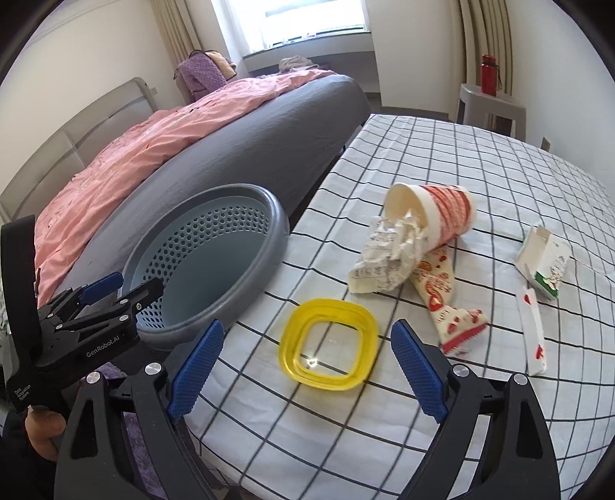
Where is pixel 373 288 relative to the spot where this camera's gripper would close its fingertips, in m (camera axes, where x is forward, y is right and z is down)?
(0.064, 0.054, -0.011)

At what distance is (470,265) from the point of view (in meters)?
0.198

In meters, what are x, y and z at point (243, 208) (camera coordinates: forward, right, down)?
(0.368, -0.104, -0.080)

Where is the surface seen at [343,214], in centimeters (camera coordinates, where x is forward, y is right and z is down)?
(27.4, 4.2, -5.1)

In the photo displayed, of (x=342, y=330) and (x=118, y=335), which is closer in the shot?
(x=118, y=335)

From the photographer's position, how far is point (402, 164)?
326mm

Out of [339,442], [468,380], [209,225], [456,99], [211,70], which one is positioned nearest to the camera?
[468,380]

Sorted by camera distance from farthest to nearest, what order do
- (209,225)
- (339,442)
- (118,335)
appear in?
(209,225) → (339,442) → (118,335)

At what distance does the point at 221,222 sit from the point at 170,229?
9.4cm

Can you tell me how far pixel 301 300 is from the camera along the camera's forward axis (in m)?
0.212

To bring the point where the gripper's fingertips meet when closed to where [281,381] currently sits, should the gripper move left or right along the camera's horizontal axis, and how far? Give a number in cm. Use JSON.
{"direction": "left", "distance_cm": 2.3}

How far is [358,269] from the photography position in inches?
7.73

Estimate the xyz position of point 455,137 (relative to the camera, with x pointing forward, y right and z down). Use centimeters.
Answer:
(37.0, 30.4, -24.8)

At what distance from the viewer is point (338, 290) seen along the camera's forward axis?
21.6cm

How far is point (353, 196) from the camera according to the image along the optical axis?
294 mm

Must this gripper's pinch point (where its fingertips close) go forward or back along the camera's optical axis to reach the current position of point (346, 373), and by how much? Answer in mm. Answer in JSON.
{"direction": "forward", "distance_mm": 36}

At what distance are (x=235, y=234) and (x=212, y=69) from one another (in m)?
1.814

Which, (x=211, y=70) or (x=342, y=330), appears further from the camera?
(x=211, y=70)

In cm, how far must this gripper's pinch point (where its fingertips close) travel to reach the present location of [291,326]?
6.2

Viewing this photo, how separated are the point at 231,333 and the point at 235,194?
23.1 cm

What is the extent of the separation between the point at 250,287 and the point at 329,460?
16.4 centimetres

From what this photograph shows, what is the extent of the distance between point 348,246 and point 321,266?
3.8 centimetres

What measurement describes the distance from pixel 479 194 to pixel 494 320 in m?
0.191

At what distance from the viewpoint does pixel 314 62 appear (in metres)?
1.755

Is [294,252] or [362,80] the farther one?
[362,80]

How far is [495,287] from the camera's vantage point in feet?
0.577

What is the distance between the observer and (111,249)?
0.321m
